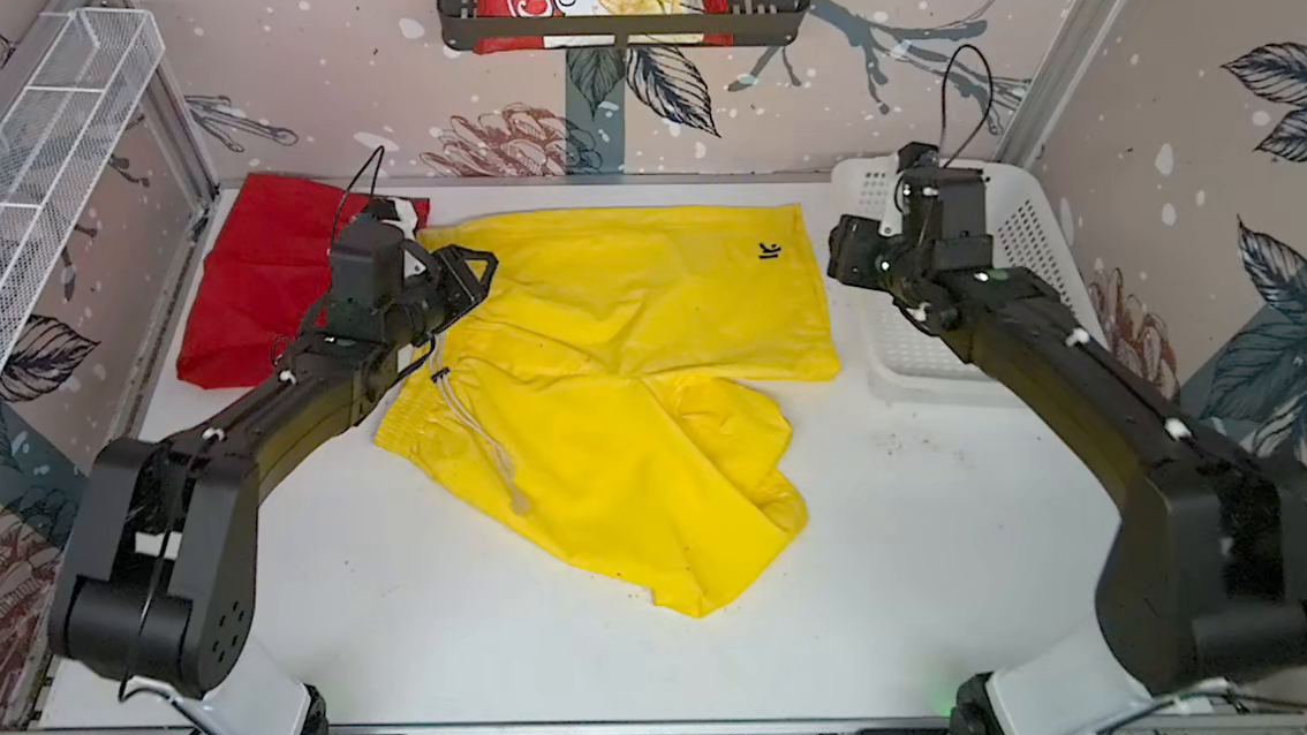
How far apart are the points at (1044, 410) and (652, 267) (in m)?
0.596
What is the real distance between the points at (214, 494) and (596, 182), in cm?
90.1
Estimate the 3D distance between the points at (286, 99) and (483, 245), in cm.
35.7
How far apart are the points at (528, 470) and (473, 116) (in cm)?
53.4
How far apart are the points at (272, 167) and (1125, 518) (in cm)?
112.4
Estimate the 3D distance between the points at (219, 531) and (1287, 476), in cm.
58.9
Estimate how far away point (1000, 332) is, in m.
0.608
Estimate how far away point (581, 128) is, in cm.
124.2
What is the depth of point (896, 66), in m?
1.161
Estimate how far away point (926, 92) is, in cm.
119.8
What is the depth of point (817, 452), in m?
0.960
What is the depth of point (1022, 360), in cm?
59.0
